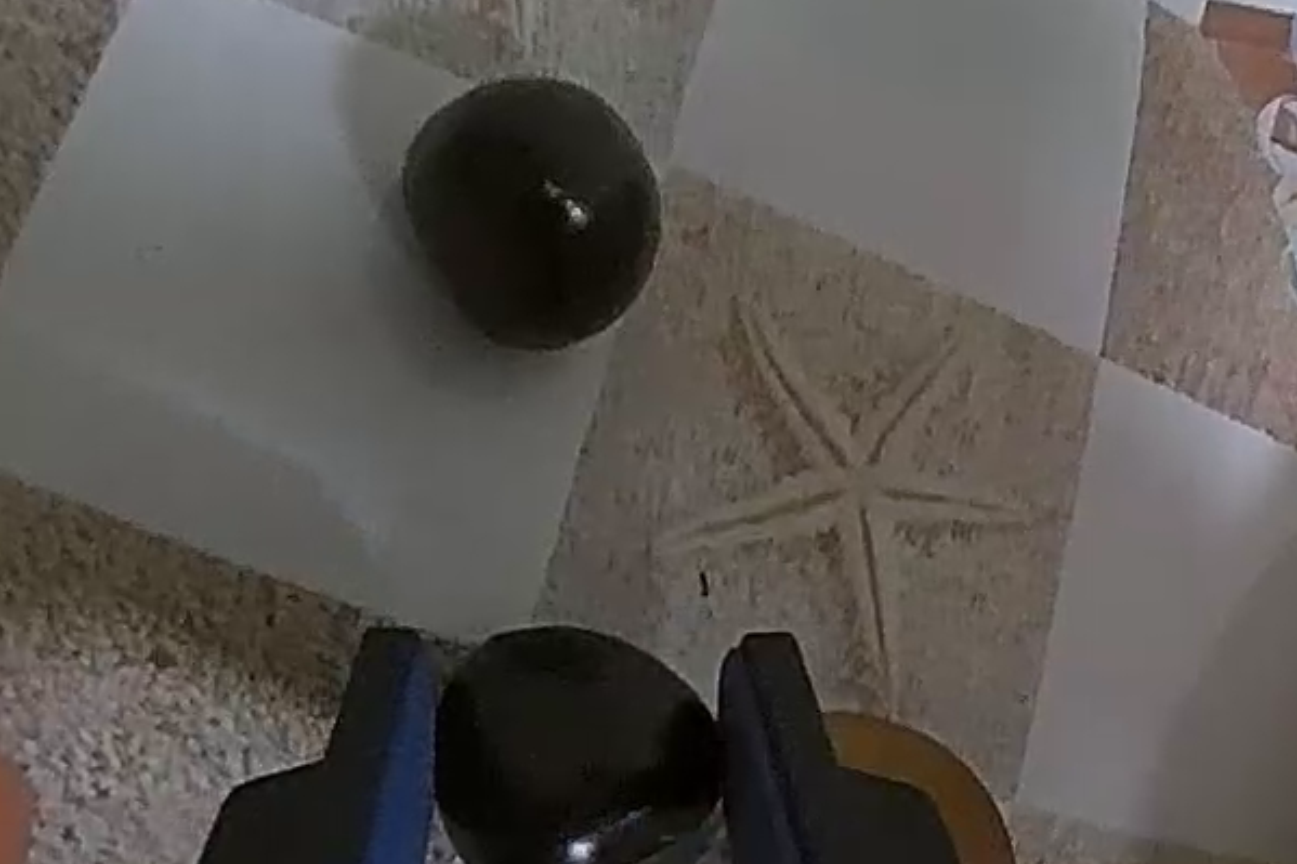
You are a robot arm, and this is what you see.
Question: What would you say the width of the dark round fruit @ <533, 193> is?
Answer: My estimate is 2.4 centimeters.

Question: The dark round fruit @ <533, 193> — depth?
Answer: Around 13.0 centimeters.

